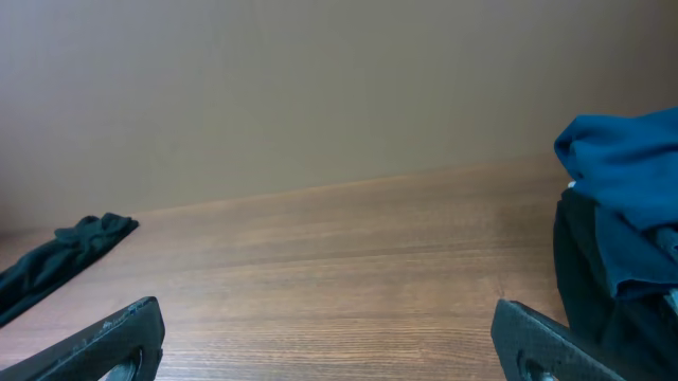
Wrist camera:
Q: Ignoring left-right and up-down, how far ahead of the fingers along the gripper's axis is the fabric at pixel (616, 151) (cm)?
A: roughly 20.3 centimeters
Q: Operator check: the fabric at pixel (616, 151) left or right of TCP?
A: right
